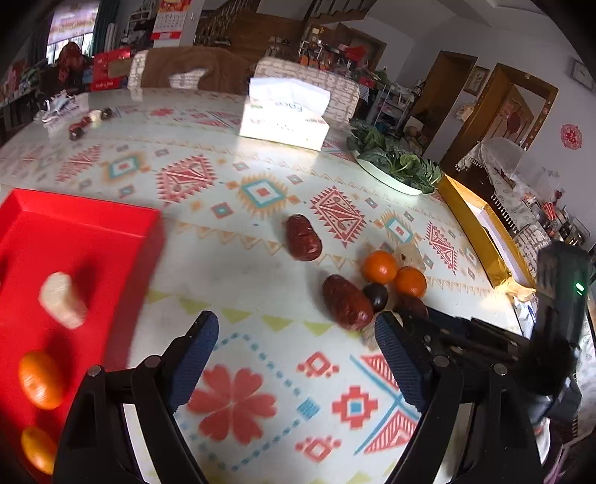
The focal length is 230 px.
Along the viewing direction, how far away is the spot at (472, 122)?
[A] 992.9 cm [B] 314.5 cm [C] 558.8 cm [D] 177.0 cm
D
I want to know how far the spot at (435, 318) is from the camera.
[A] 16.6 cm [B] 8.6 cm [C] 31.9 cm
A
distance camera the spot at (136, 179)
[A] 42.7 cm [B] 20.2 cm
B
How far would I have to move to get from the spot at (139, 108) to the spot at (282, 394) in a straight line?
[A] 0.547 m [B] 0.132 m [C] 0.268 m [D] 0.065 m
A
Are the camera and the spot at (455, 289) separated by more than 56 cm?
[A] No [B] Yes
A
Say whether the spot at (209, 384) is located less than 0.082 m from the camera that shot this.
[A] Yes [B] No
B
